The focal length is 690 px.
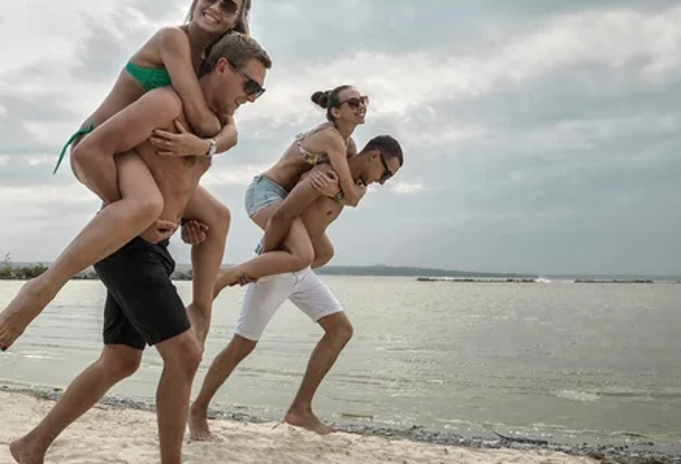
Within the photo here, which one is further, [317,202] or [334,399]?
[334,399]

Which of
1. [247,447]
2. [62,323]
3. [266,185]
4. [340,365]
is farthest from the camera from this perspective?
[62,323]

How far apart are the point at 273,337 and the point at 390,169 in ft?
34.9

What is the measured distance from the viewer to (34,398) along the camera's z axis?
7.63m

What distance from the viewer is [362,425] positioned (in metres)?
7.45

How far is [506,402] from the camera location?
30.5 ft

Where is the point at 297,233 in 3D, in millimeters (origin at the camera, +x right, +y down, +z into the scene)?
(-380, 13, 6015)

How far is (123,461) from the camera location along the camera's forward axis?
15.2 ft

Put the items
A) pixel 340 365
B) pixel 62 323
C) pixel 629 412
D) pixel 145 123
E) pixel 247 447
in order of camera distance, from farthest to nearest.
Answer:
1. pixel 62 323
2. pixel 340 365
3. pixel 629 412
4. pixel 247 447
5. pixel 145 123

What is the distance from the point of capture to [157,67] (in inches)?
145

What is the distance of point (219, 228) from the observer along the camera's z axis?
4250 millimetres

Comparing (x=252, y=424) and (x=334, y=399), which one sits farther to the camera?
(x=334, y=399)

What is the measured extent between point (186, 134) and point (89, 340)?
1184 cm

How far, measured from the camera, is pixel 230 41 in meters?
3.73

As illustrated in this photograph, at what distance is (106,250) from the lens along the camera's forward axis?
315 cm

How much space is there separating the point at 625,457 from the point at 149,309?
4.86m

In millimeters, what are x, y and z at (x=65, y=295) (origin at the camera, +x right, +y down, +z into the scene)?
(-14048, 3251, 34705)

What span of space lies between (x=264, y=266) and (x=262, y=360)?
672 cm

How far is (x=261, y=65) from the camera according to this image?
3778 mm

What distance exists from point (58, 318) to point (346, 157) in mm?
15803

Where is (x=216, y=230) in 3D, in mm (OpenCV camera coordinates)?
(-767, -10, 4245)

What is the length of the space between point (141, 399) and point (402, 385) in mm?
3766

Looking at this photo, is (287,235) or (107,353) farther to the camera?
(287,235)
